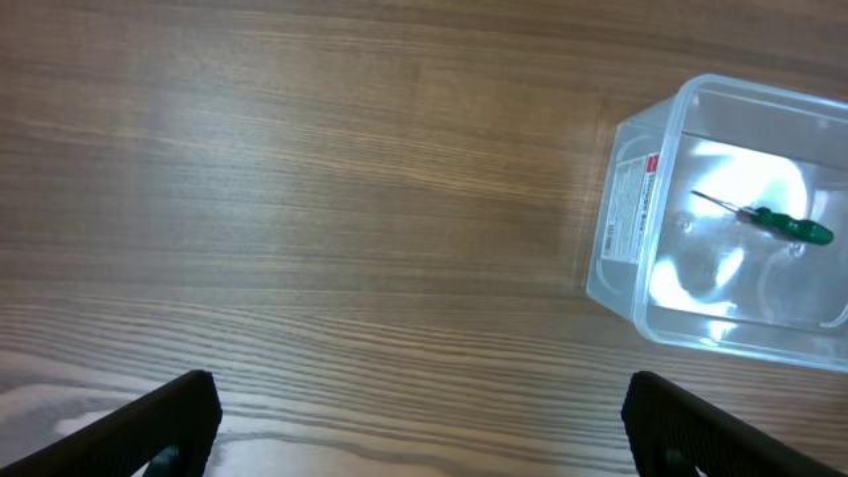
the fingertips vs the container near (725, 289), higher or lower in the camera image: Lower.
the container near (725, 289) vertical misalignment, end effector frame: 14.7 centimeters down.
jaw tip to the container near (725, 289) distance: 42.0 centimeters.
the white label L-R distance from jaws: 16.3 centimeters right.
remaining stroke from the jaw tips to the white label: 24.9 centimeters.
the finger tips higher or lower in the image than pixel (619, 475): Higher.
